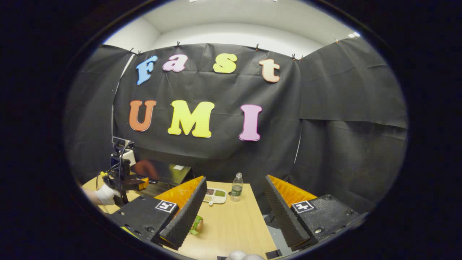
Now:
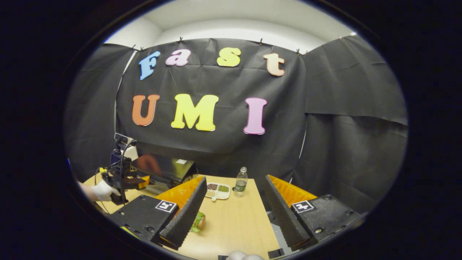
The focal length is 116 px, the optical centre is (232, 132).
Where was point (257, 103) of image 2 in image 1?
[252, 110]
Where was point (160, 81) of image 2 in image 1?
[156, 87]
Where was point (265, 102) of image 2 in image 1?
[260, 108]
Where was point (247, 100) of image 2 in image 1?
[242, 107]
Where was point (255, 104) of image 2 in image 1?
[250, 111]
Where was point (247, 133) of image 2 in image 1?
[243, 139]
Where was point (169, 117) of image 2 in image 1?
[166, 123]
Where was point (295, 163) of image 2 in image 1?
[290, 168]
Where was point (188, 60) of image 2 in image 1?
[185, 66]
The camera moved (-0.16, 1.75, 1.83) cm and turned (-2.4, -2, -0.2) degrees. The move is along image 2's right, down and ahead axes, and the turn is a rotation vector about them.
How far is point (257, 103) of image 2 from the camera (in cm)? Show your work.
Same point in image 1: (252, 110)
Lens distortion: too large to triangulate
Estimated depth ~ 82.8 cm
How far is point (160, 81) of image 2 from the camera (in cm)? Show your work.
Same point in image 1: (156, 87)
Lens distortion: too large to triangulate
Estimated depth ~ 77.0 cm
